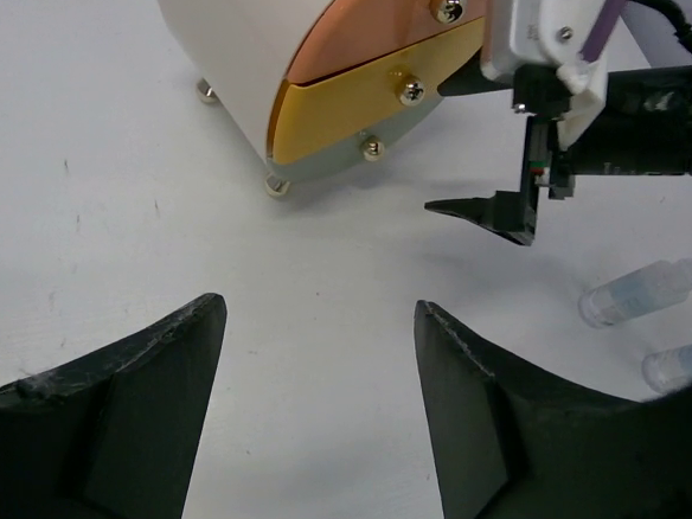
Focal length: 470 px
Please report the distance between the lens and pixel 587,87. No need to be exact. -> I'd say 19 cm.
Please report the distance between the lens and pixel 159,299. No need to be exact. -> I'd say 38 cm.
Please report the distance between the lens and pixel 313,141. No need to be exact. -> I'd say 34 cm.
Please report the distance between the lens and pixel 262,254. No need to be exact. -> I'd say 42 cm.
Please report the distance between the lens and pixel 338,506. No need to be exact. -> I'd say 36 cm.
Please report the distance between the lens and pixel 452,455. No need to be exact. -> I'd say 10 cm.
